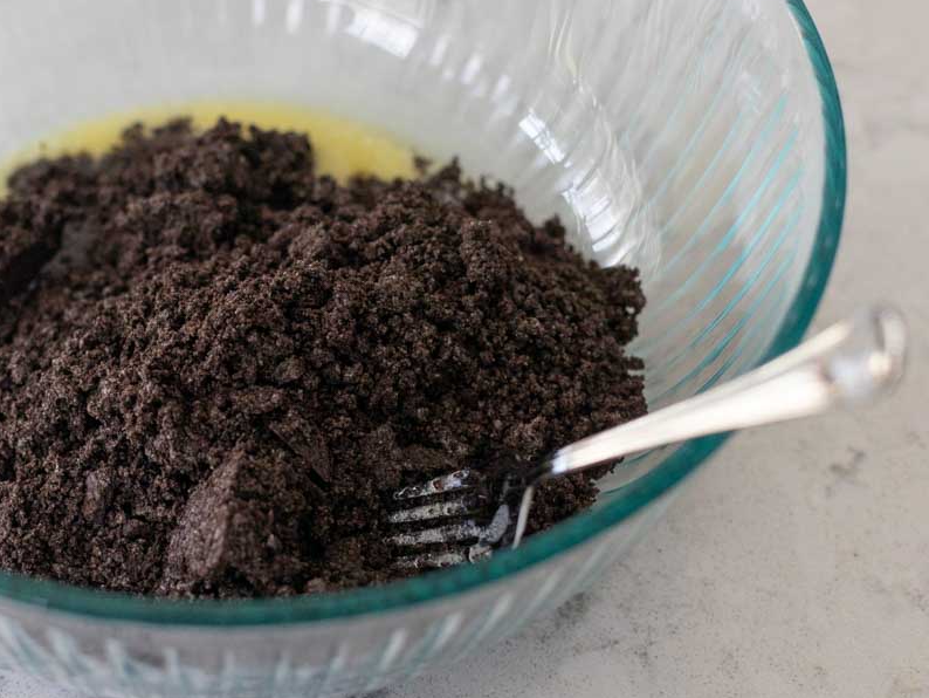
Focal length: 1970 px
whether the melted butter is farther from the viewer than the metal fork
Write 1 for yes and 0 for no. 1
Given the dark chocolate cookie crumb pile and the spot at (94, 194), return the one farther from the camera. spot at (94, 194)
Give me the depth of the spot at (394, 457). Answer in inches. 15.1
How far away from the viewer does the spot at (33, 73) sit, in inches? 20.2
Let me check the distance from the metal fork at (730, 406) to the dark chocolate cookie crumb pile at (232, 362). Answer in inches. 3.9
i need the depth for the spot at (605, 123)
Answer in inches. 18.5
